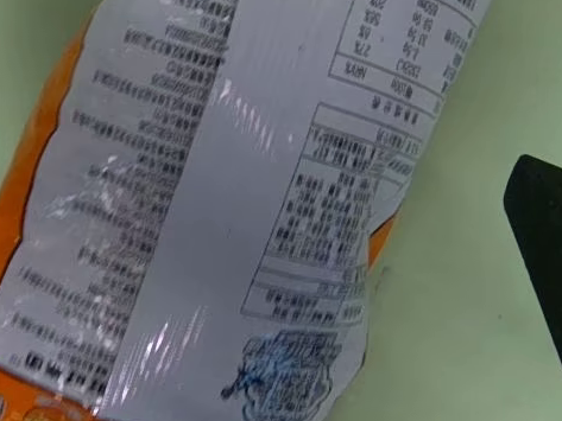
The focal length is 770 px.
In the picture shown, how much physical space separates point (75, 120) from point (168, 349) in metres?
0.05

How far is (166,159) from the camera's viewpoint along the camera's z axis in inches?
5.56

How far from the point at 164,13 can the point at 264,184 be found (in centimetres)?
3.5

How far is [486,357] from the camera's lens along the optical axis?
20.2cm

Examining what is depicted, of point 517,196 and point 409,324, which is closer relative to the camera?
point 517,196

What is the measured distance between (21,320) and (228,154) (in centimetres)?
5.4

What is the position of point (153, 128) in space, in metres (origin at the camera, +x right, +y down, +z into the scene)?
(-0.024, -0.015, 0.140)

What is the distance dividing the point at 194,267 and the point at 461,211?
7.9 cm

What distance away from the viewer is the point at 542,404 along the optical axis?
8.02 inches

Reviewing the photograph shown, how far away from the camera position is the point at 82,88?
143mm

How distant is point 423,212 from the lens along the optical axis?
197mm

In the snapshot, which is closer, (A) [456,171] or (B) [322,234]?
(B) [322,234]

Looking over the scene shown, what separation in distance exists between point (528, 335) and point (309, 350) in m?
0.07

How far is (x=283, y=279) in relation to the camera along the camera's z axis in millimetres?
149

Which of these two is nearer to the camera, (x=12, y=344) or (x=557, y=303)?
(x=557, y=303)

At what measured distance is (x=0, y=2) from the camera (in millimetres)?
190

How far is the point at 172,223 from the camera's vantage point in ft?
0.47

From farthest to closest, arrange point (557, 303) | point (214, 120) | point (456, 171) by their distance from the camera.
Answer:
point (456, 171), point (214, 120), point (557, 303)

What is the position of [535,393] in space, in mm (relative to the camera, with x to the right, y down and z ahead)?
(61, 45, 203)

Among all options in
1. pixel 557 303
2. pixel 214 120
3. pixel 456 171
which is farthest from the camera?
pixel 456 171

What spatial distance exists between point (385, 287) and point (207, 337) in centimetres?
6.5

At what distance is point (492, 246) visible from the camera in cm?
19.8

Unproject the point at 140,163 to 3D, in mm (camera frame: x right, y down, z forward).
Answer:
(-26, -9, 142)
